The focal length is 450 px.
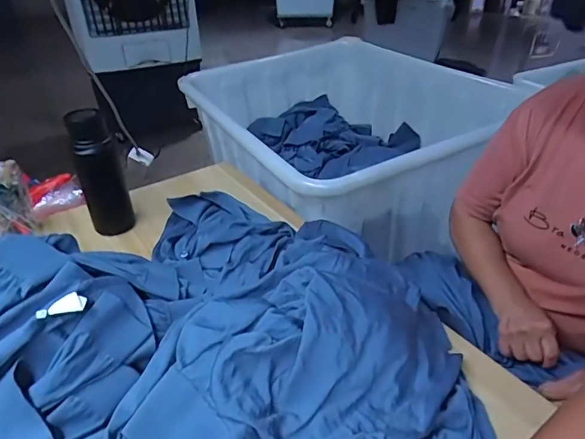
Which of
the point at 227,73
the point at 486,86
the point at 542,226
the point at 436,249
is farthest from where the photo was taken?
the point at 227,73

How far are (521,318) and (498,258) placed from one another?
12.2 centimetres

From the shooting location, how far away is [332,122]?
1422 millimetres

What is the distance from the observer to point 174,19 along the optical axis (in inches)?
102.54

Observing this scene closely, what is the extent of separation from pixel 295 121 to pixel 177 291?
0.999 m

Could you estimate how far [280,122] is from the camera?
156.3 cm

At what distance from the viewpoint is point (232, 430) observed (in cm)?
47.3

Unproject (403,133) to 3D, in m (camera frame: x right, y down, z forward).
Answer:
(0.389, -0.301, 1.566)

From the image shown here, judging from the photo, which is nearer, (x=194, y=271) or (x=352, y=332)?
(x=352, y=332)

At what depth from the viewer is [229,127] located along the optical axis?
1.165 meters

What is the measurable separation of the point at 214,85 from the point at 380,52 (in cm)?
55.0

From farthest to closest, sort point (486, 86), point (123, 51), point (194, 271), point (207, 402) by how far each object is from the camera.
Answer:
point (123, 51) > point (486, 86) > point (194, 271) > point (207, 402)

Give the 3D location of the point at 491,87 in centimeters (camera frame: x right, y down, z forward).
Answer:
(57.4, -38.2, 128.7)

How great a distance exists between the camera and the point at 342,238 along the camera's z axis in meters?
0.789

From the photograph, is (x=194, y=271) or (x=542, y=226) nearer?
(x=542, y=226)

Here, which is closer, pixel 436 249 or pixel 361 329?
pixel 361 329

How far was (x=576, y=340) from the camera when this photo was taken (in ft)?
2.151

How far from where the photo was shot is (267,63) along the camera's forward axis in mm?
1517

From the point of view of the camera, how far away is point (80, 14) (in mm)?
2423

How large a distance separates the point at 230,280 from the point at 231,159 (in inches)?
28.07

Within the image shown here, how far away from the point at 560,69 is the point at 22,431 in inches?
75.41

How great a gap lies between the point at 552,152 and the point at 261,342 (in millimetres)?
506

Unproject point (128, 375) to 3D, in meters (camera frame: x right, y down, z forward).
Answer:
(-0.206, 0.195, 0.559)
